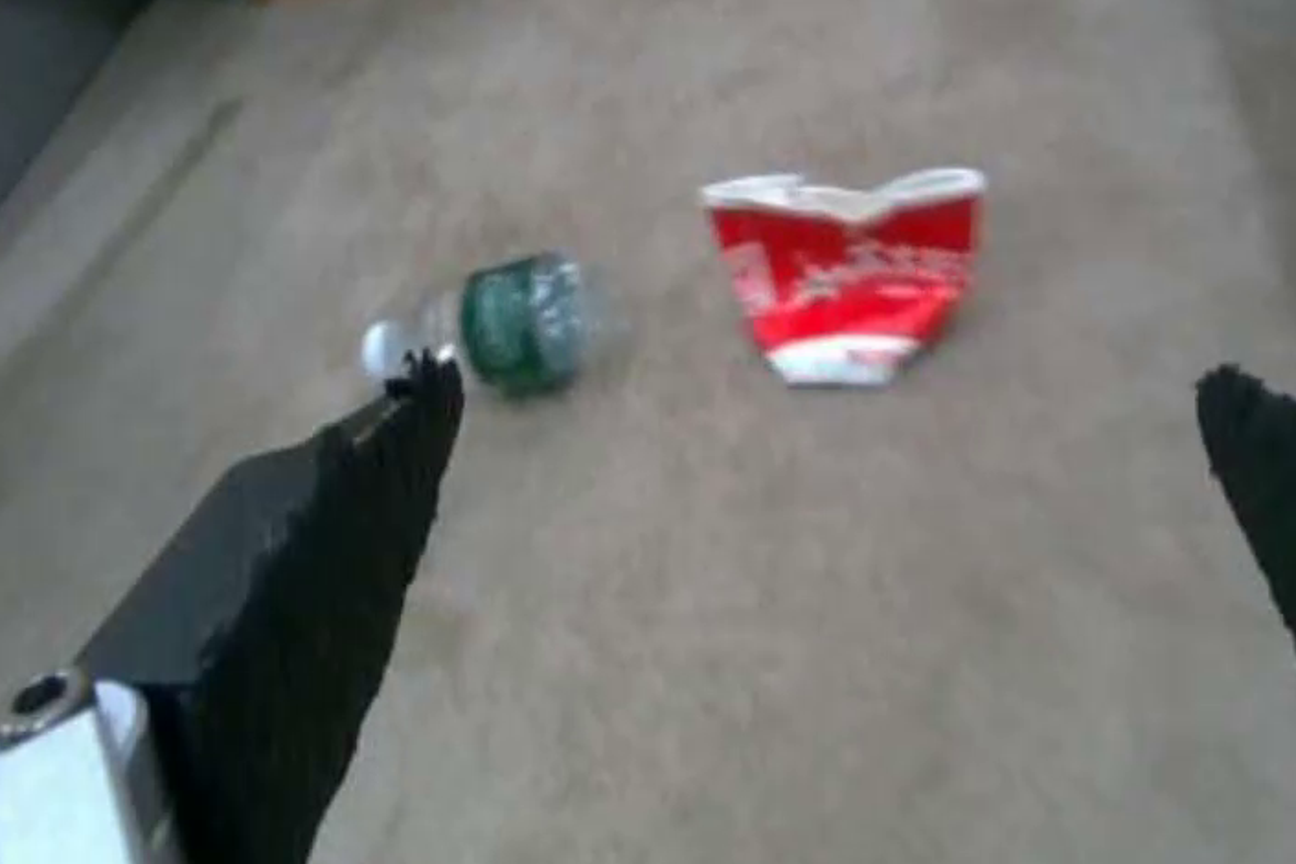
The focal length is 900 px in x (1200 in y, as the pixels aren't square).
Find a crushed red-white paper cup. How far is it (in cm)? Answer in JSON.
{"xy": [848, 276], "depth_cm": 53.2}
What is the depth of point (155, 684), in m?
0.07
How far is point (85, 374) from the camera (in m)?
0.72
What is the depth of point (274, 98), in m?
0.96
